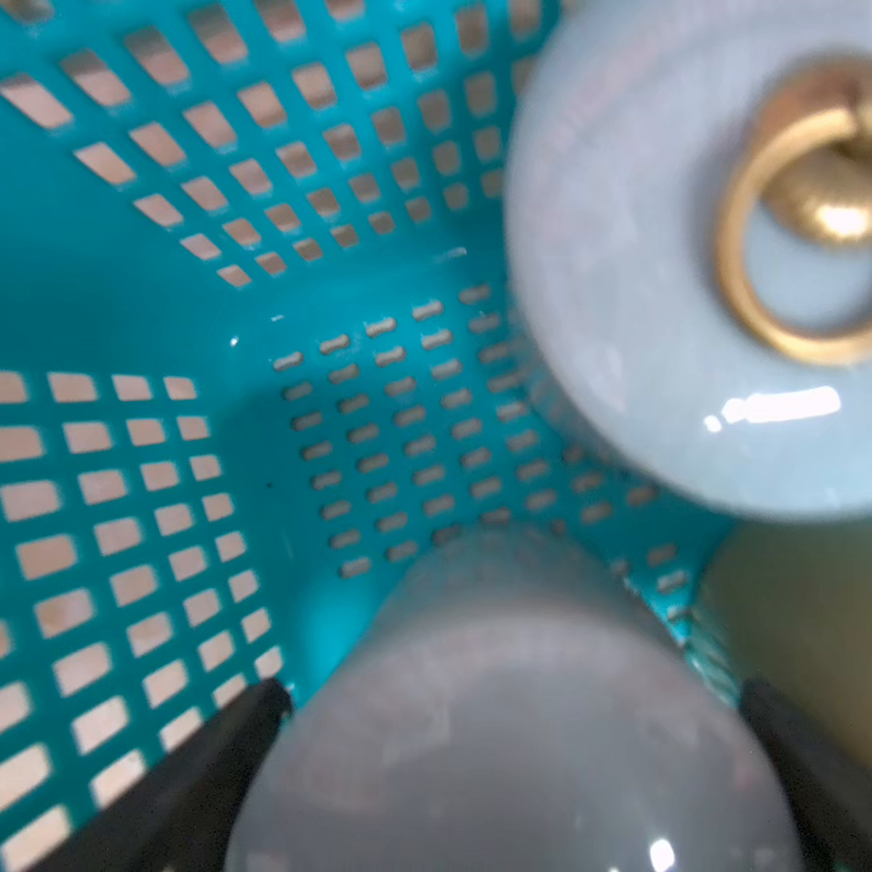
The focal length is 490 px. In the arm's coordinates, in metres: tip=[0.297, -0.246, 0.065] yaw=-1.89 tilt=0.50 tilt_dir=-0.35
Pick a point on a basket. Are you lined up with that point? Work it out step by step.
Basket: pixel (158, 379)
Going straight down, the gripper lands at: (497, 615)
Gap right in the image ≈ -0.085 m
Gap up in the image ≈ 0.063 m
Image right, in the arm's axes = (cos(yaw), sin(yaw)) = (cos(-1.89), sin(-1.89)) = (-0.314, -0.949)
Image up, in the arm's axes = (-sin(yaw), cos(yaw)) = (0.949, -0.314)
Move = gap right · image right + gap up · image up = -0.085 · (-0.314, -0.949) + 0.063 · (0.949, -0.314) = (0.086, 0.061) m
Target = tip + move = (0.297, -0.246) + (0.086, 0.061) = (0.383, -0.185) m
Length of the move = √(0.086² + 0.061²) = 0.105 m
Lined up (within 0.02 m)? 0.105 ≥ 0.02, so no
